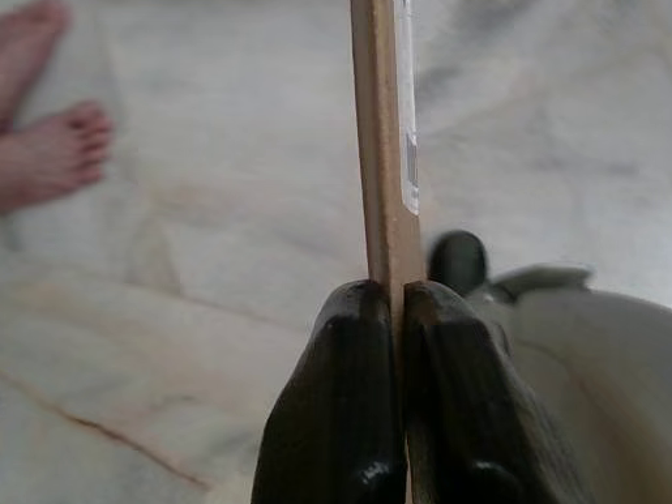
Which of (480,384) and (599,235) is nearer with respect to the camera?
(480,384)

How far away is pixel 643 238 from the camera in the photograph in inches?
23.23

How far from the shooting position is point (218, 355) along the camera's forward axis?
2.185 feet

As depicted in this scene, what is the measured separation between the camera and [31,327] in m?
0.768

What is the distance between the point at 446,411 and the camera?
0.063m

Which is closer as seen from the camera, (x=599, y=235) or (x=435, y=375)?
(x=435, y=375)

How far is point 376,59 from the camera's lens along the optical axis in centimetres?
8.8

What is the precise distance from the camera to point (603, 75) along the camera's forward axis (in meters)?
0.601

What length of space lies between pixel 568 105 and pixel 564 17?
10.3 cm

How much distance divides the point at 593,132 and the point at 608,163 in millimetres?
40

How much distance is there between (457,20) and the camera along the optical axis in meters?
0.632

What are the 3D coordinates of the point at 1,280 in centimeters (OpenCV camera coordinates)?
(-49.2, 4.2, 79.0)

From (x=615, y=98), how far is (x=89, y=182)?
0.659 metres

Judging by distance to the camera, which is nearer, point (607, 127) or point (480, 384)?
point (480, 384)

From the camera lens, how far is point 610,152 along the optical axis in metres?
0.601

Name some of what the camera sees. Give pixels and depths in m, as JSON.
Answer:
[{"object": "flat brown cardboard strip", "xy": [381, 145], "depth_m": 0.089}]

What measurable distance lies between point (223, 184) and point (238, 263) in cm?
9.9

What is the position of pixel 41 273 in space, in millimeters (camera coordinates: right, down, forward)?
(-418, 31, 760)
